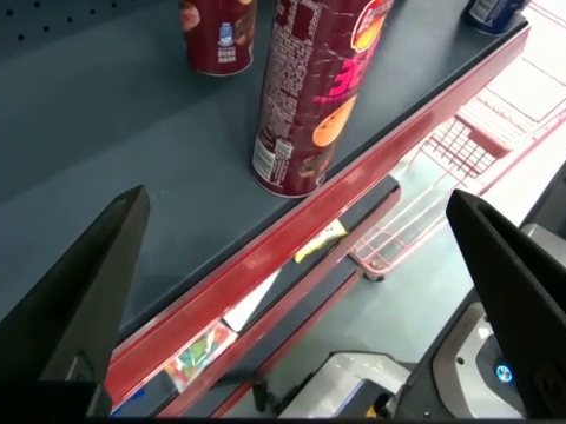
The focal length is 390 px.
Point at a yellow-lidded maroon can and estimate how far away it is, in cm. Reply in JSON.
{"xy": [326, 30], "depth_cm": 19.9}
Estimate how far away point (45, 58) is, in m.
0.373
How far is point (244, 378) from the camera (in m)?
1.073
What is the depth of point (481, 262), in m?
0.108
